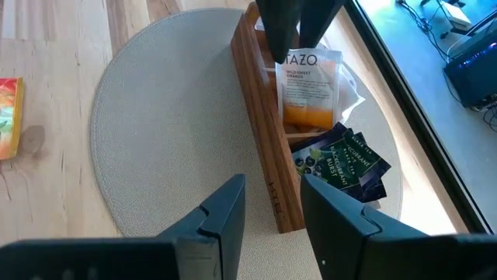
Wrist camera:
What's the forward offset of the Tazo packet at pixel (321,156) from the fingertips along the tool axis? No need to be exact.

0.12 metres

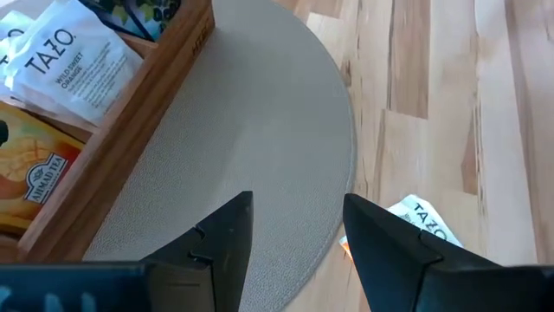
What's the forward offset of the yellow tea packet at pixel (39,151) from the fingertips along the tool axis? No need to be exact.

0.07 metres

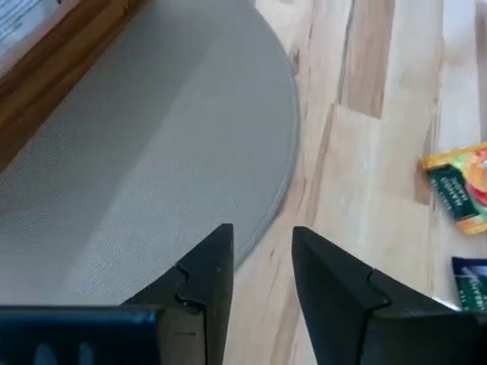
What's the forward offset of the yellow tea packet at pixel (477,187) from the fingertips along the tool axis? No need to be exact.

0.14 metres

